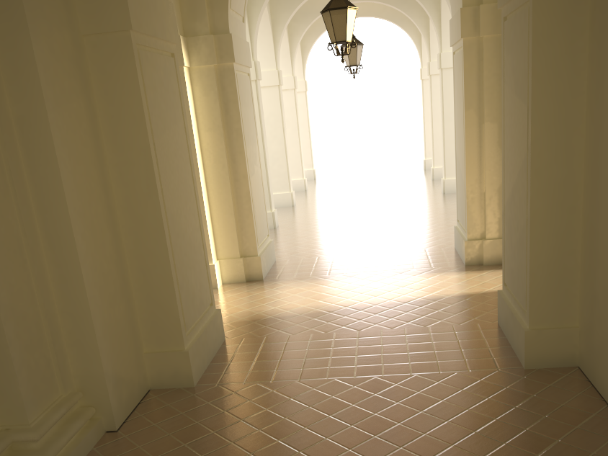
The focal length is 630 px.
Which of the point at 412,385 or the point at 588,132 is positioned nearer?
the point at 588,132

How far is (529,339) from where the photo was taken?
6.24 metres

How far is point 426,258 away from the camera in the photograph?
11.5m

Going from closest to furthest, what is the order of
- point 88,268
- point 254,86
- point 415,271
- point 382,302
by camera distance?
point 88,268 → point 382,302 → point 415,271 → point 254,86

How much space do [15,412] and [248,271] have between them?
6.26 meters

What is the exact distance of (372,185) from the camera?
76.8ft

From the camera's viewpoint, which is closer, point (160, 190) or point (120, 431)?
point (120, 431)

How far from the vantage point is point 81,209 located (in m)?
5.73

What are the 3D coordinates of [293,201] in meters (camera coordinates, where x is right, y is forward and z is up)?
(-0.32, 20.06, 0.81)

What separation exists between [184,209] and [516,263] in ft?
12.1

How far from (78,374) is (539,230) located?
4.58 meters

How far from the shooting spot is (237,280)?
36.4 ft

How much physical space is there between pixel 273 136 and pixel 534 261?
47.0 ft

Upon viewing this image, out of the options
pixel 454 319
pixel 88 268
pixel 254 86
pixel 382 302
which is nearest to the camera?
pixel 88 268

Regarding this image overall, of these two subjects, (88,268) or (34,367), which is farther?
(88,268)

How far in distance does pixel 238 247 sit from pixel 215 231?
464mm

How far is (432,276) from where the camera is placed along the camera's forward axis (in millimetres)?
10235

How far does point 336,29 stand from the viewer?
28.5ft

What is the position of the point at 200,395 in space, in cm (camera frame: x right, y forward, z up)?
(-109, 648, -175)

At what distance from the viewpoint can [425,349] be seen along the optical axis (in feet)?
23.3

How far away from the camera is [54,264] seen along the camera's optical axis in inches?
221

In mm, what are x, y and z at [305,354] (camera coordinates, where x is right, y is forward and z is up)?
(11, 7359, -1488)

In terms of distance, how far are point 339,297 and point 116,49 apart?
4.84 meters
